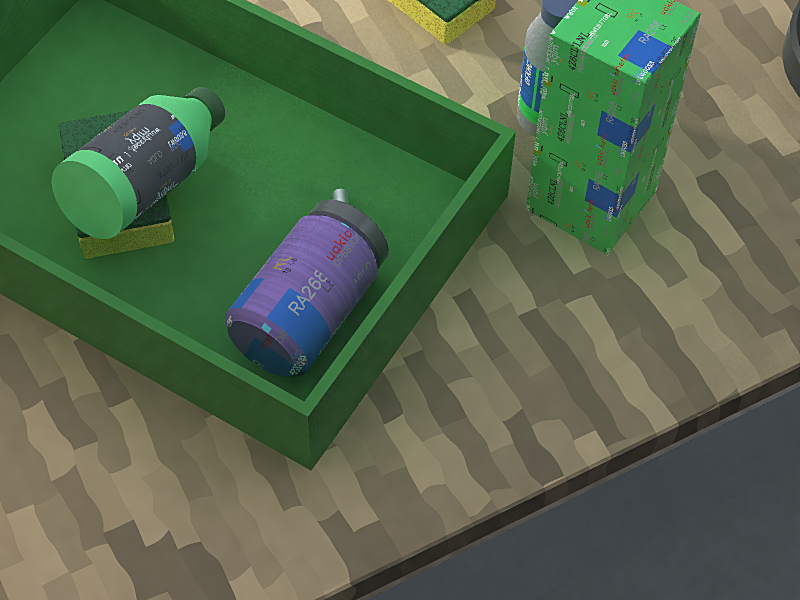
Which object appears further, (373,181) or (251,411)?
(373,181)

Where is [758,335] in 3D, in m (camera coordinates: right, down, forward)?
(0.246, 0.024, 1.157)

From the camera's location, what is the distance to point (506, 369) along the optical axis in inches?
44.84

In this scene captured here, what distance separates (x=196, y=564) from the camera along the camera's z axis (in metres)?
1.06

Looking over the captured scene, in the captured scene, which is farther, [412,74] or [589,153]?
[412,74]

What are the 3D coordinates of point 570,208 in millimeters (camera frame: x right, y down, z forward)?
(119, -64, 1174)

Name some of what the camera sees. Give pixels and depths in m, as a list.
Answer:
- jar (307,288): 1.092 m

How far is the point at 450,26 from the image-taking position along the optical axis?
1.27m

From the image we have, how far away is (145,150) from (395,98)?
0.617 feet

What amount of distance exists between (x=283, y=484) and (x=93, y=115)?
0.33 m

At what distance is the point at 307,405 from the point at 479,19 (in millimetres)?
403

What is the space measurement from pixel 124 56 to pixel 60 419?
1.014 feet

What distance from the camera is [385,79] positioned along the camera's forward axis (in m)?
1.18

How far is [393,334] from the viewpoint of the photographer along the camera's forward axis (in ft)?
3.67

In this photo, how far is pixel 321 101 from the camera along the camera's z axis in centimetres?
124.3

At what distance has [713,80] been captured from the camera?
127.5cm

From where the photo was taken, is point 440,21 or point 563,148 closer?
point 563,148

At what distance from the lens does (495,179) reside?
1164 millimetres
